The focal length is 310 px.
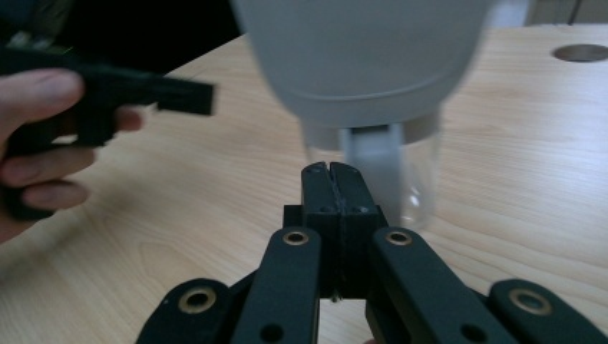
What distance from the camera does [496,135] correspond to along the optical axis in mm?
243

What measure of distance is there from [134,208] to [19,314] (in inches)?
3.72

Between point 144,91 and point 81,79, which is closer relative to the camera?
point 81,79

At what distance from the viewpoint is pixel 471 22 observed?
0.090 m

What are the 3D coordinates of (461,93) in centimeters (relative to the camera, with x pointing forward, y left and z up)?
(30.0, -15.2, 7.5)

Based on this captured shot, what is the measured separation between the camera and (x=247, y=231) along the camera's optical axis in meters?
0.216

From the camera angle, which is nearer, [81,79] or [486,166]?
[81,79]

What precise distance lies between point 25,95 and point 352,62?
0.543ft

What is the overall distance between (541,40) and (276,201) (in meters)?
0.363

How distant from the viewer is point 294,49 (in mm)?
98

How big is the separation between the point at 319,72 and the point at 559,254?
15.9 centimetres

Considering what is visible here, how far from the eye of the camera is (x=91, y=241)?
23.8 cm

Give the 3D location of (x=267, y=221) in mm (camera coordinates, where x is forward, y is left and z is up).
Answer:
(219, 25, -35)

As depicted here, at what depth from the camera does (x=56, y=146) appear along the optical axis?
0.186m

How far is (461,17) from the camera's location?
89 mm

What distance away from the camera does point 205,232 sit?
22.1cm
